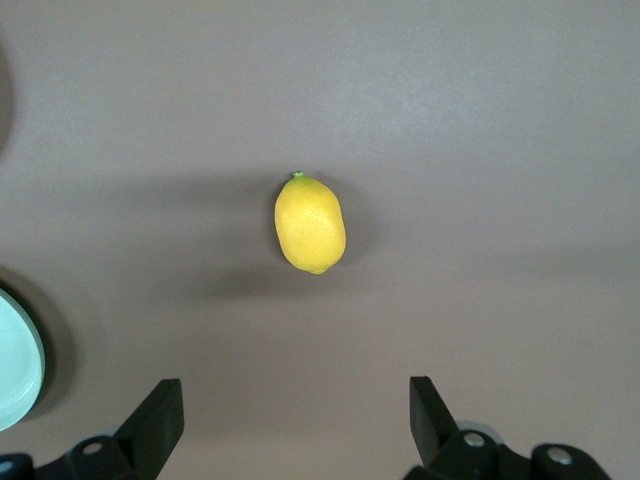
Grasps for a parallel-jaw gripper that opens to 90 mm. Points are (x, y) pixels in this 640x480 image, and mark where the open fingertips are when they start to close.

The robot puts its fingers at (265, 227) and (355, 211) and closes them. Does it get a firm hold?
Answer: Yes

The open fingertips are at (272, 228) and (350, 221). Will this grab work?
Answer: Yes

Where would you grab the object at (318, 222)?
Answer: [[268, 232], [353, 212]]

